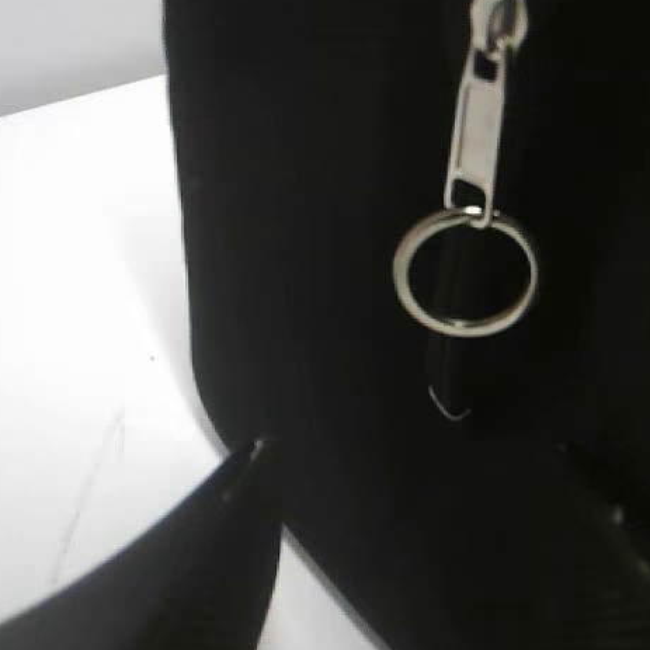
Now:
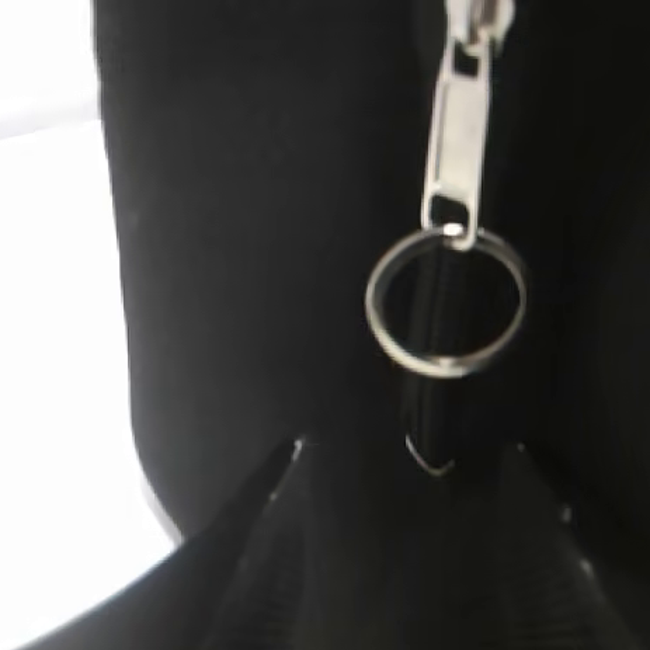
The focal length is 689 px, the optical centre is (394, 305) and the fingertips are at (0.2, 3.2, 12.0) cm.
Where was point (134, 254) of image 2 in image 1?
[195, 213]
